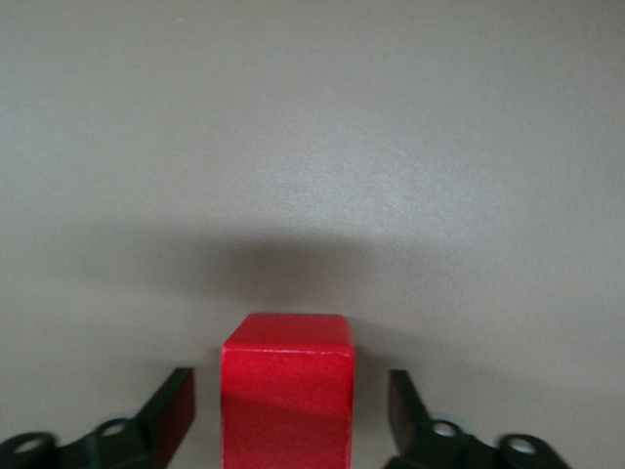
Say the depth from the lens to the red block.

138 mm

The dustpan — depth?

No dustpan in view

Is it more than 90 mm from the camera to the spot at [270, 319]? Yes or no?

Yes

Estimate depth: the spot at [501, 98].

178 mm

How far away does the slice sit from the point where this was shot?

Not visible

